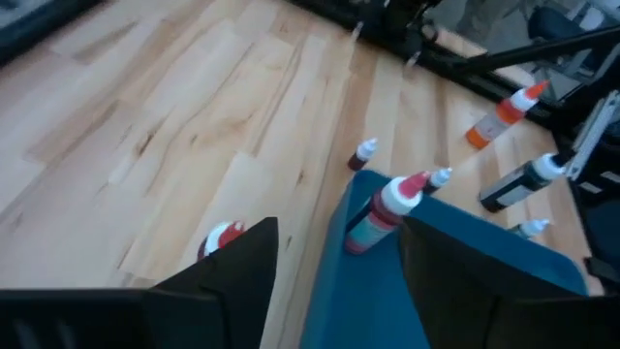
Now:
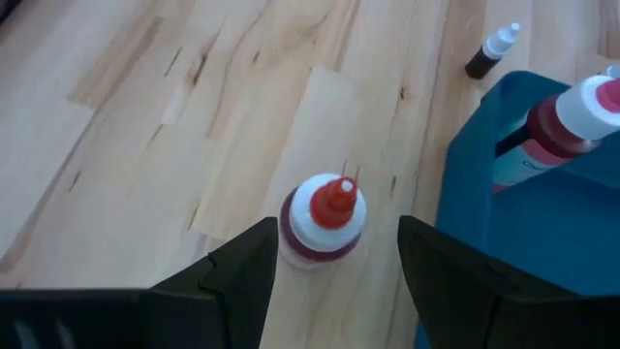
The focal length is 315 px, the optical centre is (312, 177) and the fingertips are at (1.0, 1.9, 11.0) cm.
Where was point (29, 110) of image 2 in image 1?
out of view
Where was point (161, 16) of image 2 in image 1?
[121, 100]
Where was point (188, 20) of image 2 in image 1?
[144, 105]
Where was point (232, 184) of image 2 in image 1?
[160, 234]
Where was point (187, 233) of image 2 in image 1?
[117, 270]
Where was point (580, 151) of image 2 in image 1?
[397, 222]
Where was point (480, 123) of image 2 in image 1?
[344, 201]
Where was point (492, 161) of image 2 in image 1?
[351, 226]
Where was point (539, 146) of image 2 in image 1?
[376, 217]
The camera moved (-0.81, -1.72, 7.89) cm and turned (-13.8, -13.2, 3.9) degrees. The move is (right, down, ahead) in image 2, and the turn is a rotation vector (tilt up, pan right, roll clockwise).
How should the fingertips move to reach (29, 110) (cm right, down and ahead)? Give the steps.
Same point in image 1: out of view, so can't triangulate
Depth by eye ≈ 21.1 cm
Right of the camera ≈ -19.2 cm
Down from the camera ≈ -4.6 cm
From the fingertips = (right, down, depth) - fingertips = (-19.2, -4.6, 21.1) - (1.0, 1.9, 11.0) = (-20.2, -6.5, 10.1) cm
Between the fingers? no
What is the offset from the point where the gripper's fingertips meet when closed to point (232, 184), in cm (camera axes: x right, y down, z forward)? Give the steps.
Same point in image 1: (160, 234)
Lens distortion: small
Corrected for the turn = (160, 234) rotated by (13.8, 13.2, -3.9) degrees = (245, 163)
Shift in y = 163 - 184 = -21 px
Pixels from centre = 163 - 177 = -14 px
Depth = (focal length * move down - pixels from centre * move ahead) / shift = (315 * (-1.72) - (-14) * 7.89) / (-21) = (-541.8 - (-110.46)) / (-21) = -431.34 / (-21) = 20.5 cm
Right of the camera = (x - centre x) * depth / focal length = (232 - 312) * 20.5 / 315 = -5.2 cm
Down from the camera = (y - centre y) * depth / focal length = (184 - 177) * 20.5 / 315 = 0.5 cm
From the fingertips = (right, down, depth) - fingertips = (-5.2, 0.5, 20.5) - (1.0, 1.9, 11.0) = (-6.2, -1.4, 9.5) cm
Between the fingers? no
